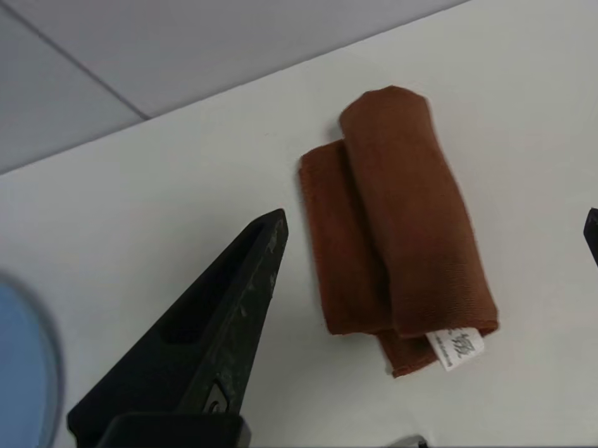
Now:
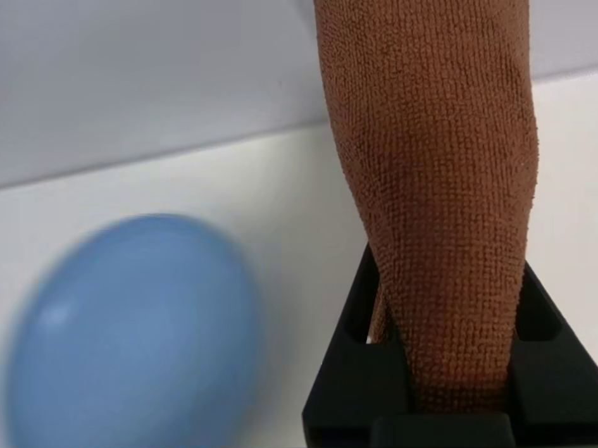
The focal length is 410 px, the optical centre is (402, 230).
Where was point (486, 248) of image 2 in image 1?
moved
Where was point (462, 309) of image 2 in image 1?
moved
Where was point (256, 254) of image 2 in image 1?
[46, 293]
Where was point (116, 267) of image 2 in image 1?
out of view
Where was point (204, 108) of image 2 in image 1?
out of view
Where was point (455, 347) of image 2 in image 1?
moved
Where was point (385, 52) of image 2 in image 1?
moved
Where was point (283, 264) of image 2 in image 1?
[79, 295]
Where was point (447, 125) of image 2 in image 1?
moved
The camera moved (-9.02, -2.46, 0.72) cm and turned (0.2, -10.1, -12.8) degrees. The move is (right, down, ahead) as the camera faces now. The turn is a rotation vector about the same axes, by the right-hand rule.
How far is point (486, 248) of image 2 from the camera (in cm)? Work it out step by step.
Match in image 1: it moved, so can't triangulate
Estimated depth ~ 7.4 cm
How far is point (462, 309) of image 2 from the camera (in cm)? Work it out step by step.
Match in image 1: it moved, so can't triangulate
Estimated depth ~ 7.3 cm
